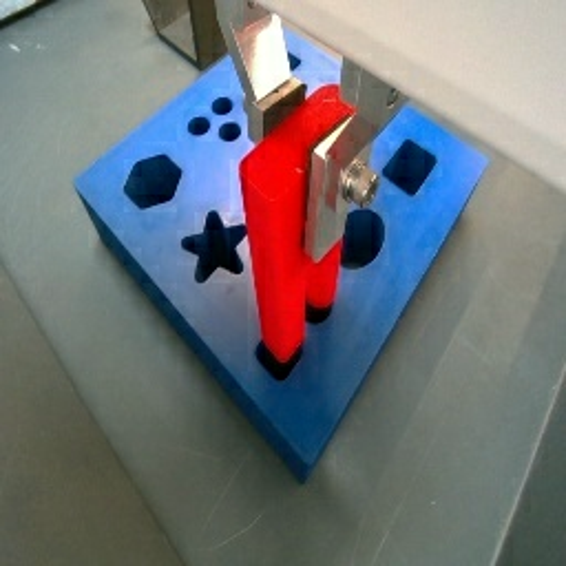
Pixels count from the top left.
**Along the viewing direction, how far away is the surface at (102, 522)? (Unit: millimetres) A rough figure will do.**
185 mm

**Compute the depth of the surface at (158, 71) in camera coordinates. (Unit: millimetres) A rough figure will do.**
397 mm

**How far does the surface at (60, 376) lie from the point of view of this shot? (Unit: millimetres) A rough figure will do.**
235 mm

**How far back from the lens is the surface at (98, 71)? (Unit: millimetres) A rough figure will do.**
396 mm

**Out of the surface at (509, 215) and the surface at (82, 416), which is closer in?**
the surface at (82, 416)

